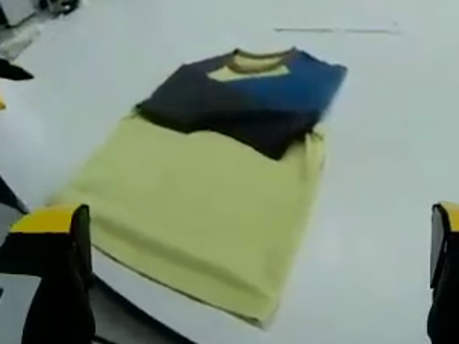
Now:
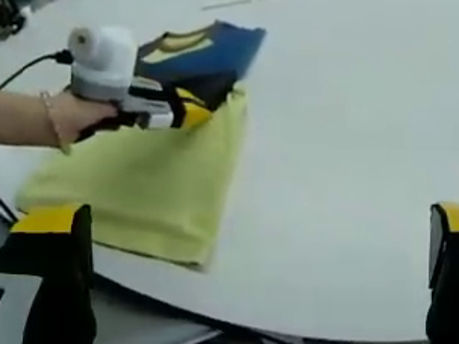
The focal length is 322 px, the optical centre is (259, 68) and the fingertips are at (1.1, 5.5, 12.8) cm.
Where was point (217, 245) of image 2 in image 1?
[281, 302]
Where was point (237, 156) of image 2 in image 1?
[311, 206]
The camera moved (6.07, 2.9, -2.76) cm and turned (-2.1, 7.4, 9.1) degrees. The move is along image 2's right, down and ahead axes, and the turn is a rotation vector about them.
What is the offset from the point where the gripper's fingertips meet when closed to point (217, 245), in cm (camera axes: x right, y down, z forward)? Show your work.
Same point in image 1: (281, 302)
Lens distortion: too large to triangulate
Depth by eye ≈ 27.1 cm
Right of the camera ≈ -3.9 cm
Down from the camera ≈ 16.8 cm
Offset = (right, down, depth) − fingertips = (-3.9, 16.8, 27.1) − (1.1, 5.5, 12.8) = (-5.0, 11.3, 14.3) cm
Between the fingers? no
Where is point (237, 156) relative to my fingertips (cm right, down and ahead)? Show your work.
Same point in image 1: (311, 206)
Lens distortion: too large to triangulate
Depth by eye ≈ 35.3 cm
Right of the camera ≈ -2.5 cm
Down from the camera ≈ 10.0 cm
Offset = (right, down, depth) − fingertips = (-2.5, 10.0, 35.3) − (1.1, 5.5, 12.8) = (-3.6, 4.5, 22.5) cm
Between the fingers? no
